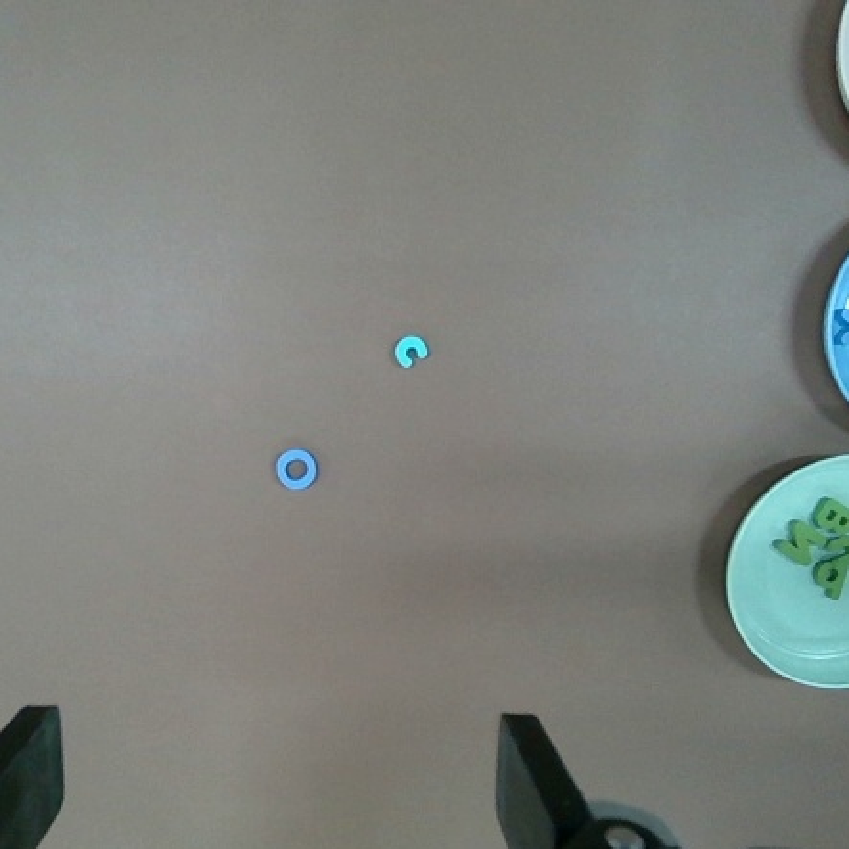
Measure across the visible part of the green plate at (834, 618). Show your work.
Actual size: about 19.5 cm
Edge pixels: (830, 458), (830, 687)
Size in pixels = 687 - 458 = 229 px
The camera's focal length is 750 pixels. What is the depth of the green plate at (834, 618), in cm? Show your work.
Depth = focal length * actual size / size in pixels = 750 * 19.5 / 229 = 63.9 cm
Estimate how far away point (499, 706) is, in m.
0.645
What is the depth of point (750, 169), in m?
0.586
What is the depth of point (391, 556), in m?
0.626
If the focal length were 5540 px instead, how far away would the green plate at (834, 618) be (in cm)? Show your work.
Depth = focal length * actual size / size in pixels = 5540 * 19.5 / 229 = 471.7 cm
